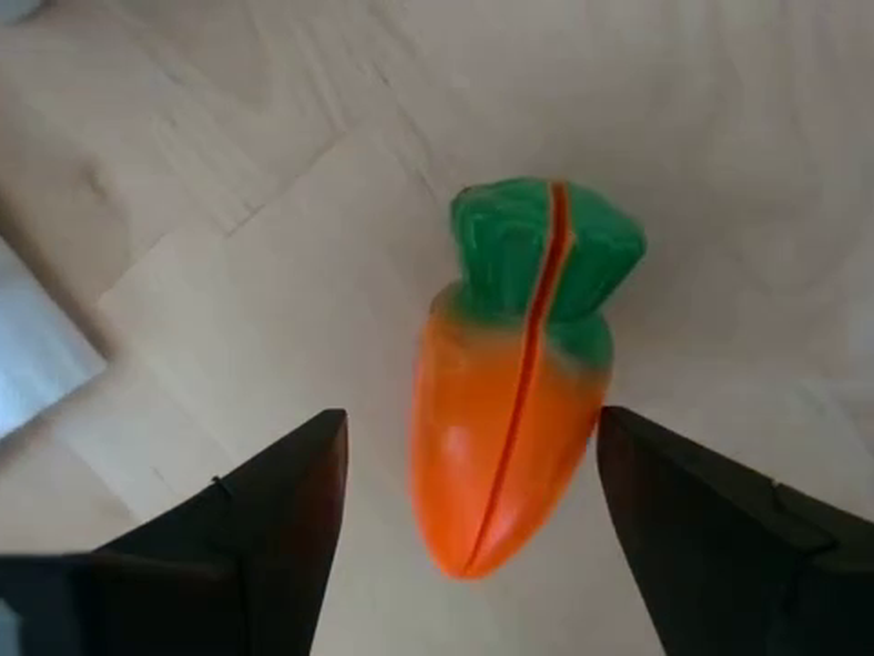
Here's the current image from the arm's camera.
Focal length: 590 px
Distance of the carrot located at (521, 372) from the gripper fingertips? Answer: 17 millimetres.
